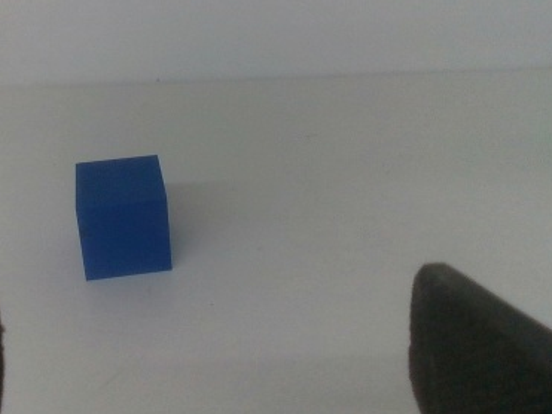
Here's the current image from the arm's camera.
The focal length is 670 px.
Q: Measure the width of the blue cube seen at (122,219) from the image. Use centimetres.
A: I'd estimate 5 centimetres.
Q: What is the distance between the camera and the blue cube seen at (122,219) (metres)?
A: Somewhere near 0.36 metres.
